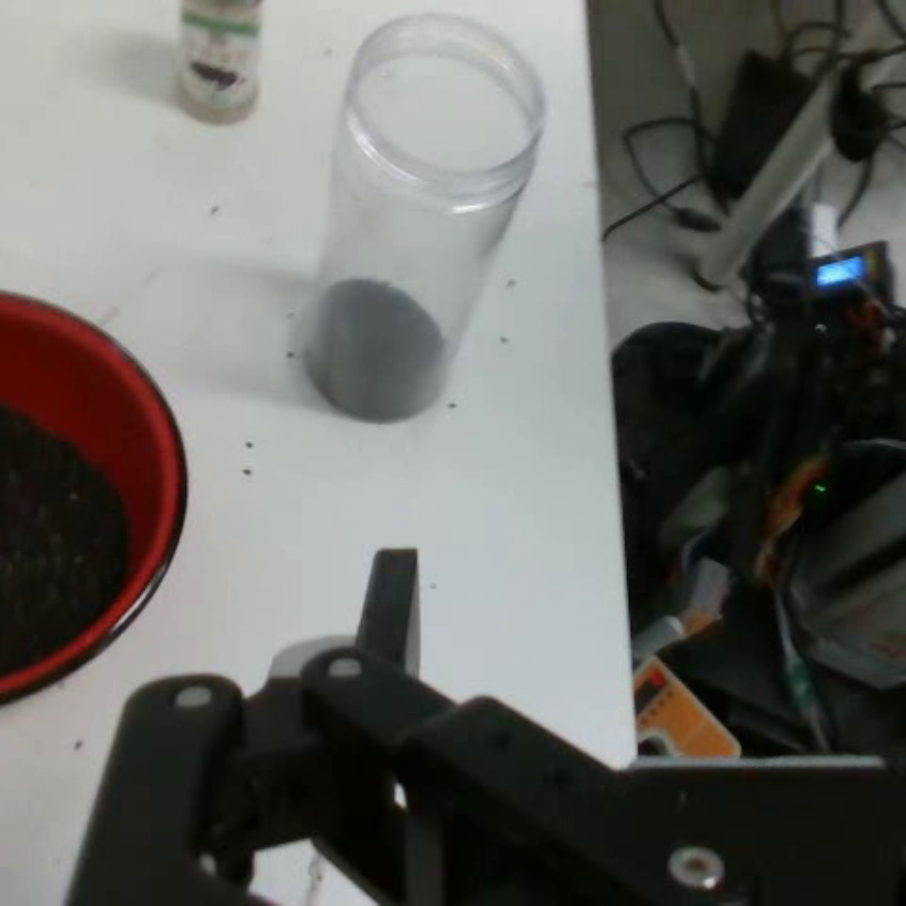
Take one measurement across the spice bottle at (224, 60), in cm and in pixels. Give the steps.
Actual size ≈ 3.3 cm
Edge pixels: (182, 59), (257, 61)
Size in the image = √((257 - 182)² + (61 - 59)²) = 75 px
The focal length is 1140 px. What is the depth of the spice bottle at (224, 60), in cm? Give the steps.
Distance = focal length × actual size / size in the image = 1140 × 3.3 / 75 = 50.2 cm
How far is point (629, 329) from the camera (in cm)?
120.9
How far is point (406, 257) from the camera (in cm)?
38.1
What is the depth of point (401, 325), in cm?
42.2
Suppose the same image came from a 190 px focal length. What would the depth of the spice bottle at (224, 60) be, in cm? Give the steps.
Distance = focal length × actual size / size in the image = 190 × 3.3 / 75 = 8.4 cm
